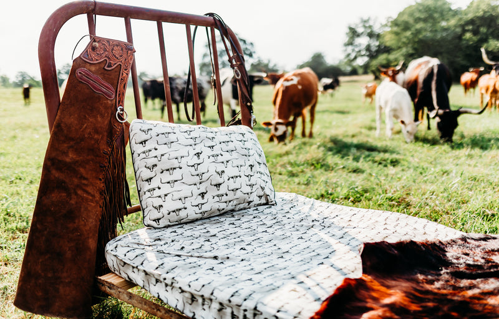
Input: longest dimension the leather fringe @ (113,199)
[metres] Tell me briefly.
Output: The span of the leather fringe @ (113,199) along its longest direction is 0.70 m.
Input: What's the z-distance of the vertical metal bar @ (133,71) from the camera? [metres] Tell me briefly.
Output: In this image, the depth of the vertical metal bar @ (133,71) is roughly 2.19 m.
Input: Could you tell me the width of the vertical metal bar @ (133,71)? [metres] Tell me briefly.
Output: Side to side, the width of the vertical metal bar @ (133,71) is about 0.02 m.
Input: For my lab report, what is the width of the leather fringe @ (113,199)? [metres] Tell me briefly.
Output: The real-world width of the leather fringe @ (113,199) is close to 0.13 m.
